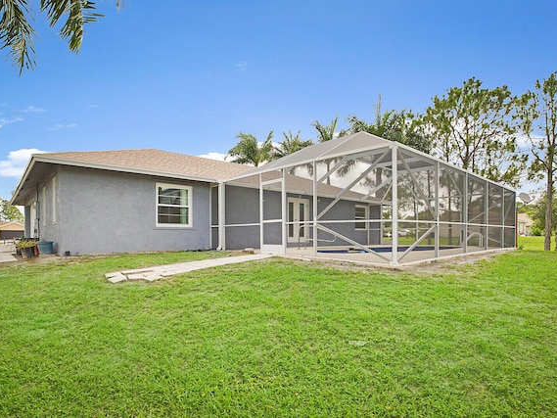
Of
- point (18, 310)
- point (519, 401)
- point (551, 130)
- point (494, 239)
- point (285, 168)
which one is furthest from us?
point (551, 130)

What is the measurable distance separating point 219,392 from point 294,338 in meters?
1.03

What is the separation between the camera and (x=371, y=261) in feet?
25.6

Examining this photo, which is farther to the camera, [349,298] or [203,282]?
[203,282]

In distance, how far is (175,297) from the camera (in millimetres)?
5017

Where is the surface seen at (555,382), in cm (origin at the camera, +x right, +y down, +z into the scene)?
(224, 140, 275)

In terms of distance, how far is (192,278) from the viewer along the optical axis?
6146 mm

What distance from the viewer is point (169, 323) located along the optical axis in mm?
4037

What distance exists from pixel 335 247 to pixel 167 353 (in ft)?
39.9

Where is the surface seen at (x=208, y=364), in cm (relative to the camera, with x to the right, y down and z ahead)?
(-63, 142, 310)

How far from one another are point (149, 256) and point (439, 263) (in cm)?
742

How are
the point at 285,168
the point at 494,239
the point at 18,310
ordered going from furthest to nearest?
the point at 494,239 → the point at 285,168 → the point at 18,310

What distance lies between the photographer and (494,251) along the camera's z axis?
13.2 m

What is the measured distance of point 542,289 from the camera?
566cm

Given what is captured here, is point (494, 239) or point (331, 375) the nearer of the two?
point (331, 375)

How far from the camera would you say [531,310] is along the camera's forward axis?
445cm

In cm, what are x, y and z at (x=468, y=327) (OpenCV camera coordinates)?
(210, 131, 378)

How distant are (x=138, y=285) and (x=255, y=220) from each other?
26.6ft

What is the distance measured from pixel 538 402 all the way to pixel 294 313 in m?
2.39

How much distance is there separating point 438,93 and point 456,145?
328cm

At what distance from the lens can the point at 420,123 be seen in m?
20.8

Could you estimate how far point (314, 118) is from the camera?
2521 centimetres
